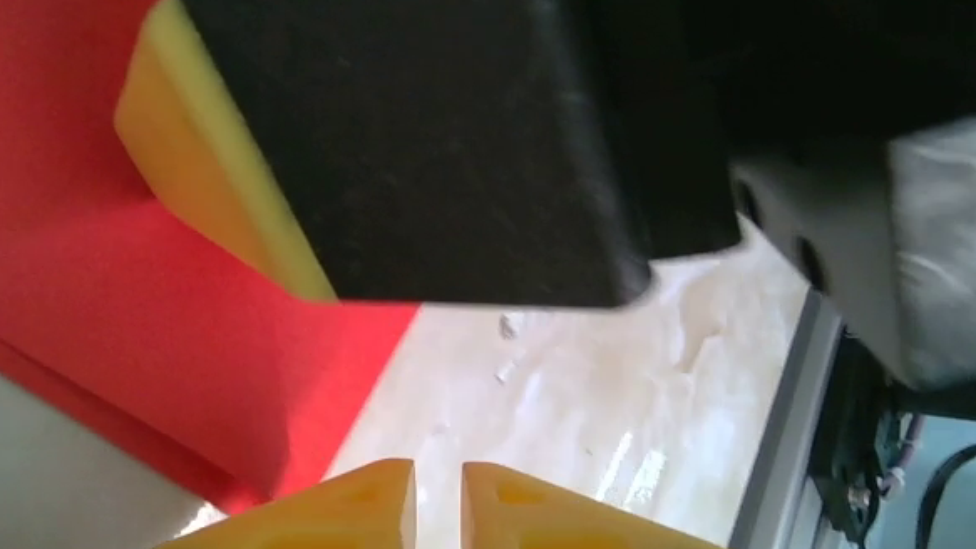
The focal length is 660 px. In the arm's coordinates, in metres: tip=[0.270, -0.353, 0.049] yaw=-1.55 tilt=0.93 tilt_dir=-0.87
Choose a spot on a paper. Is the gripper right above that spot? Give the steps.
Paper: pixel (46, 179)
Where the gripper would land: (307, 454)
Gap right in the picture ≈ -0.043 m
Gap up in the picture ≈ 0.043 m
Picture right, in the arm's axes = (cos(yaw), sin(yaw)) = (cos(-1.55), sin(-1.55)) = (0.021, -1.000)
Picture up, in the arm's axes = (-sin(yaw), cos(yaw)) = (1.000, 0.021)
Move = gap right · picture right + gap up · picture up = -0.043 · (0.021, -1.000) + 0.043 · (1.000, 0.021) = (0.042, 0.044) m
Goal = tip + move = (0.270, -0.353) + (0.042, 0.044) = (0.312, -0.309) m
Distance to move = √(0.042² + 0.044²) = 0.061 m
Lined up (within 0.02 m)? 0.061 ≥ 0.02, so no
